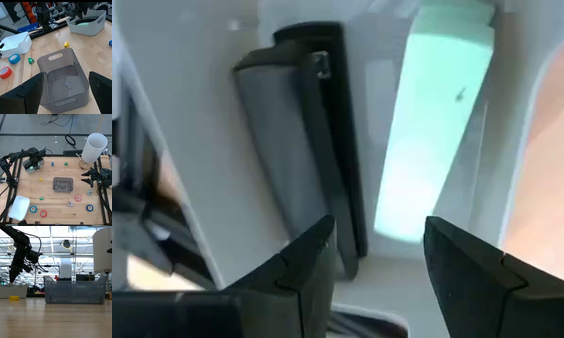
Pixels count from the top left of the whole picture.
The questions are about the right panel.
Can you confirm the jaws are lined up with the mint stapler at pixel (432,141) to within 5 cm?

yes

